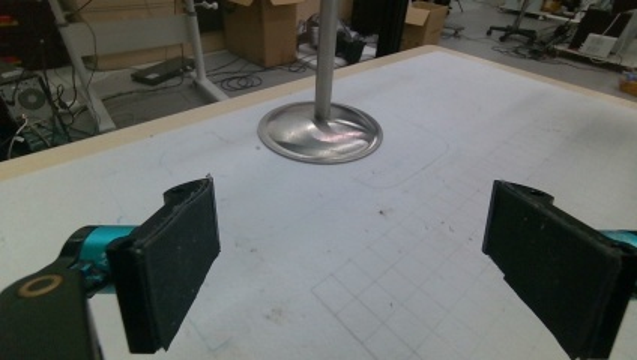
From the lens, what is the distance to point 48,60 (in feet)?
6.624

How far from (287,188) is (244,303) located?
0.399ft

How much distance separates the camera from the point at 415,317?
211mm

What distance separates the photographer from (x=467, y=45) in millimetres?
2987

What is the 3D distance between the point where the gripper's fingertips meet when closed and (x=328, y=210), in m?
0.174

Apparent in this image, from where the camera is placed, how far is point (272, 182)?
314mm

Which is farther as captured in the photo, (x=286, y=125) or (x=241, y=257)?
(x=286, y=125)

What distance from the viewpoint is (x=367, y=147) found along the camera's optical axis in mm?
368

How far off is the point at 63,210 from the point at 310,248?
0.208 meters

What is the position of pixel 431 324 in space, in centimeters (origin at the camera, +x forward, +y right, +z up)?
(20.8, 7.2, -9.3)

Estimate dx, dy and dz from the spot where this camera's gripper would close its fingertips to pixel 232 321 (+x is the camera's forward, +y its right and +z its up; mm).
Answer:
(88, -63, -81)

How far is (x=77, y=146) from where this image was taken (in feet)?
1.136

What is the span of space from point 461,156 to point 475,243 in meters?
0.135

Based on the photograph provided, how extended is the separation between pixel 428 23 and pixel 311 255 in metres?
2.701

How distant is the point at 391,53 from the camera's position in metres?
1.433

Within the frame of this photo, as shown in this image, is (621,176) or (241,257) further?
(621,176)

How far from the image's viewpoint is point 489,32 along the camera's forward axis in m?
3.384

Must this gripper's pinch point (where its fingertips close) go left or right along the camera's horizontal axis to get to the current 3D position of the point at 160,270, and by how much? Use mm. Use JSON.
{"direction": "left", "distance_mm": 42}

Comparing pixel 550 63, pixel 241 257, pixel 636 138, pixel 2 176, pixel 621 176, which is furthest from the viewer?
pixel 550 63

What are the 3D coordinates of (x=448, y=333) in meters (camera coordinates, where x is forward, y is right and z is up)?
(0.203, 0.081, -0.097)

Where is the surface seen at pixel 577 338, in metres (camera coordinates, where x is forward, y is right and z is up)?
(0.064, 0.051, -0.031)

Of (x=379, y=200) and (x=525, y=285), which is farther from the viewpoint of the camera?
(x=379, y=200)

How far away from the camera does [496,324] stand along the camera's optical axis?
0.210m

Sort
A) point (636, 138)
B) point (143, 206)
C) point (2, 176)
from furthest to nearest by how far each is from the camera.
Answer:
point (636, 138)
point (2, 176)
point (143, 206)

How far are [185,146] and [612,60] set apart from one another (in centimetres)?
352.7

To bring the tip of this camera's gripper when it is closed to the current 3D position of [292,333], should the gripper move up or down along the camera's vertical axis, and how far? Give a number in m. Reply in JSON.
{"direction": "down", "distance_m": 0.086}

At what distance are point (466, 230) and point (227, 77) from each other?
2.123 meters
